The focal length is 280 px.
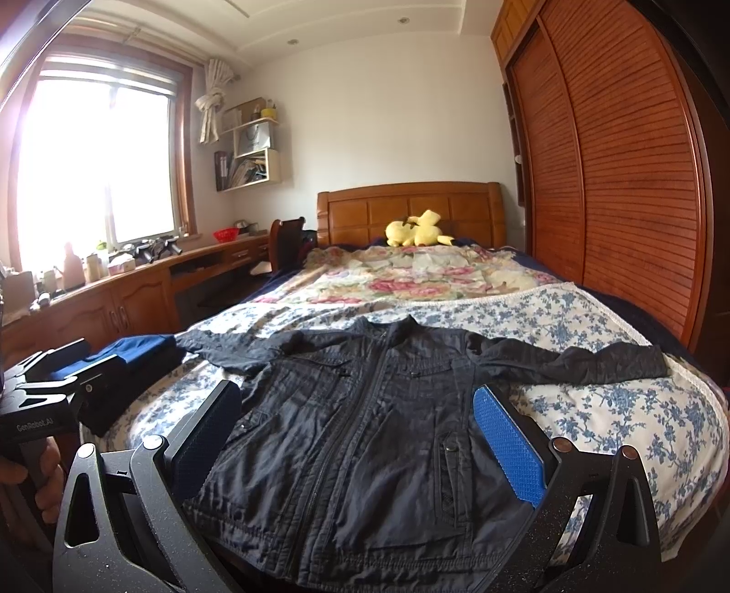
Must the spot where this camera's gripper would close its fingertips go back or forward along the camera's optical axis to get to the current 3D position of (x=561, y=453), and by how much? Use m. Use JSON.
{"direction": "back", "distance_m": 0.073}

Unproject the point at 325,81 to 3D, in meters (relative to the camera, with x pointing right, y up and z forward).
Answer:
(-0.268, 1.894, 1.855)

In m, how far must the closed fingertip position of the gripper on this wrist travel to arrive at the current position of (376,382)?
0.428

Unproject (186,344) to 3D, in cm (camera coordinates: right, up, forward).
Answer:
(-50.8, -12.4, 72.3)

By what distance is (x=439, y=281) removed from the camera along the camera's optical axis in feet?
4.055

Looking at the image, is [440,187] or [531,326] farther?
[440,187]

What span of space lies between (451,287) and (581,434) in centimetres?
87.6

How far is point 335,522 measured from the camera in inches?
9.25

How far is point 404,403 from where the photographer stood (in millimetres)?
450

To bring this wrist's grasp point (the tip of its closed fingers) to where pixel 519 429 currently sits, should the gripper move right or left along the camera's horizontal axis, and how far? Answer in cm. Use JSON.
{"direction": "right", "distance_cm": 5.0}

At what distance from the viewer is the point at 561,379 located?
0.404 metres

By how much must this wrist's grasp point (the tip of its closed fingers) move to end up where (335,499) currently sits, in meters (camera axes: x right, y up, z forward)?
(-0.026, -0.187, 0.133)

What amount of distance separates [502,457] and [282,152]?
100.86 inches

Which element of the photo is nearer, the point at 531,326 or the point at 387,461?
the point at 387,461

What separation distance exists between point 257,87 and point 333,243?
1.760 meters

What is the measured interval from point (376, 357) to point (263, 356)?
26.0cm

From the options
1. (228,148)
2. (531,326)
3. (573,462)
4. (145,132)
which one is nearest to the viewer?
(573,462)

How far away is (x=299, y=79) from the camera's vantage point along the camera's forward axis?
1.879 meters

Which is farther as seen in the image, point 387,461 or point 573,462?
point 387,461

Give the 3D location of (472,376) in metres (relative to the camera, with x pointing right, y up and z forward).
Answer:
(0.215, -0.138, 0.481)

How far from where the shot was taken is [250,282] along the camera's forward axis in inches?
70.44

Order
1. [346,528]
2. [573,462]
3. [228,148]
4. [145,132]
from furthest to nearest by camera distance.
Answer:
[228,148], [145,132], [346,528], [573,462]

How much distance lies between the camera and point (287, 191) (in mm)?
2243

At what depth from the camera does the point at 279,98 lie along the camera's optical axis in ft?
6.447

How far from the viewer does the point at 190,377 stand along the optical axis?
0.579 metres

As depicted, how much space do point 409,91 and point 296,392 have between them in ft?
7.578

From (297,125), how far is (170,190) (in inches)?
46.88
